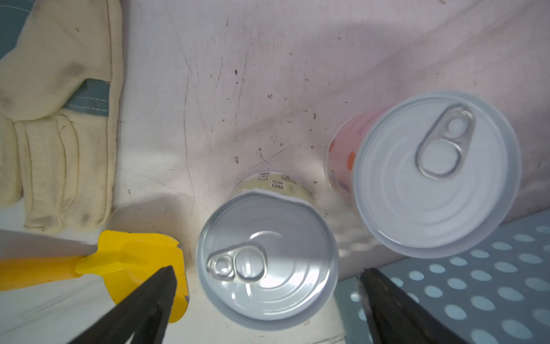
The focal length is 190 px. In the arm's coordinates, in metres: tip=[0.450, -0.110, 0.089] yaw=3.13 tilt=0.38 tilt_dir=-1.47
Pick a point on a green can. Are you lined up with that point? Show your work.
Green can: at (268, 259)
Going straight down, the gripper lands at: (271, 269)
Gap right in the picture ≈ -0.001 m
Gap up in the picture ≈ 0.006 m
Picture right, in the arm's axes = (cos(yaw), sin(yaw)) = (cos(3.13), sin(3.13)) = (-1.000, 0.012)
Picture up, in the arm's axes = (-sin(yaw), cos(yaw)) = (-0.012, -1.000)
Move = gap right · picture right + gap up · picture up = -0.001 · (-1.000, 0.012) + 0.006 · (-0.012, -1.000) = (0.001, -0.006) m
Target = tip + move = (0.450, -0.110) + (0.001, -0.006) = (0.451, -0.116) m
Distance to move = √(0.001² + (-0.006)²) = 0.006 m
Lined up (within 0.02 m)? 0.006 < 0.02, so yes
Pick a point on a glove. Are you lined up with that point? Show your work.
Glove: at (59, 119)
Going straight down, the gripper lands at: (271, 269)
Gap right in the picture ≈ -0.160 m
Gap up in the picture ≈ 0.082 m
Picture right, in the arm's axes = (cos(yaw), sin(yaw)) = (cos(3.13), sin(3.13)) = (-1.000, 0.012)
Picture up, in the arm's axes = (-sin(yaw), cos(yaw)) = (-0.012, -1.000)
Move = gap right · picture right + gap up · picture up = -0.160 · (-1.000, 0.012) + 0.082 · (-0.012, -1.000) = (0.159, -0.084) m
Target = tip + move = (0.450, -0.110) + (0.159, -0.084) = (0.609, -0.194) m
Distance to move = √(0.159² + (-0.084)²) = 0.180 m
Lined up (within 0.02 m)? 0.180 ≥ 0.02, so no
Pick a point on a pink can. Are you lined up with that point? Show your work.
Pink can: at (434, 175)
Going straight down, the gripper lands at: (271, 269)
Gap right in the picture ≈ 0.078 m
Gap up in the picture ≈ 0.048 m
Picture right, in the arm's axes = (cos(yaw), sin(yaw)) = (cos(3.13), sin(3.13)) = (-1.000, 0.012)
Picture up, in the arm's axes = (-sin(yaw), cos(yaw)) = (-0.012, -1.000)
Move = gap right · picture right + gap up · picture up = 0.078 · (-1.000, 0.012) + 0.048 · (-0.012, -1.000) = (-0.079, -0.047) m
Target = tip + move = (0.450, -0.110) + (-0.079, -0.047) = (0.371, -0.157) m
Distance to move = √((-0.079)² + (-0.047)²) = 0.092 m
Lined up (within 0.02 m)? 0.092 ≥ 0.02, so no
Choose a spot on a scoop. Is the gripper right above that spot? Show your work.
Scoop: at (134, 261)
Going straight down, the gripper lands at: (271, 269)
Gap right in the picture ≈ -0.121 m
Gap up in the picture ≈ -0.029 m, ignoring height (the point only appears above the landing spot because of the viewpoint)
Picture right, in the arm's axes = (cos(yaw), sin(yaw)) = (cos(3.13), sin(3.13)) = (-1.000, 0.012)
Picture up, in the arm's axes = (-sin(yaw), cos(yaw)) = (-0.012, -1.000)
Move = gap right · picture right + gap up · picture up = -0.121 · (-1.000, 0.012) + (-0.029) · (-0.012, -1.000) = (0.121, 0.028) m
Target = tip + move = (0.450, -0.110) + (0.121, 0.028) = (0.571, -0.082) m
Distance to move = √(0.121² + 0.028²) = 0.124 m
Lined up (within 0.02 m)? 0.124 ≥ 0.02, so no
